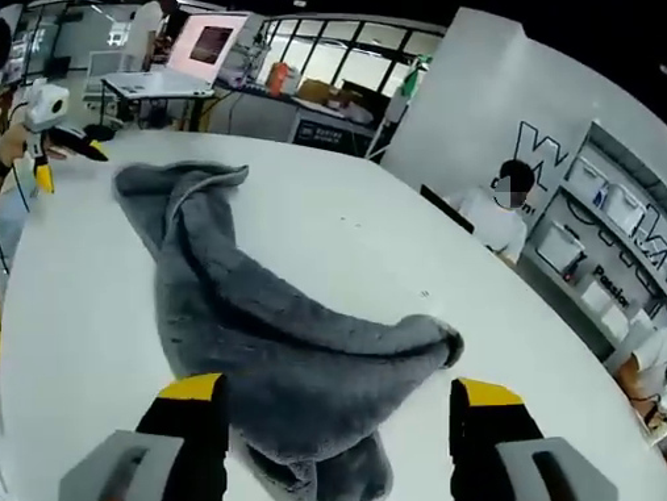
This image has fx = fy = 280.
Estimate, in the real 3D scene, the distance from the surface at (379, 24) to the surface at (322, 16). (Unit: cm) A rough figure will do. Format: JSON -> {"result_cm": 137}
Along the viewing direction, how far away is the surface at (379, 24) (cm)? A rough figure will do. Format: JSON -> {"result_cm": 345}
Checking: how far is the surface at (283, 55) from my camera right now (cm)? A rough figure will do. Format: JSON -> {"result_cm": 493}
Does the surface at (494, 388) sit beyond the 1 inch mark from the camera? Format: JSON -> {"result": true}
